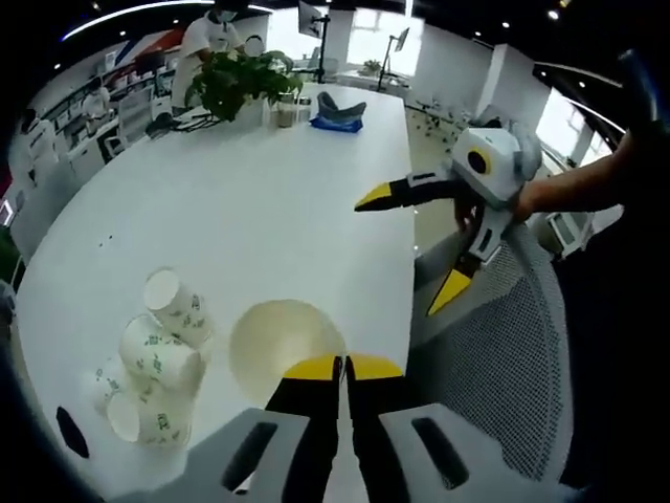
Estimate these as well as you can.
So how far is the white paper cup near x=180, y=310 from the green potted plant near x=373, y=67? 447.4 centimetres.
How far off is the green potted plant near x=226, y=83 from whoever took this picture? 43.5 centimetres.
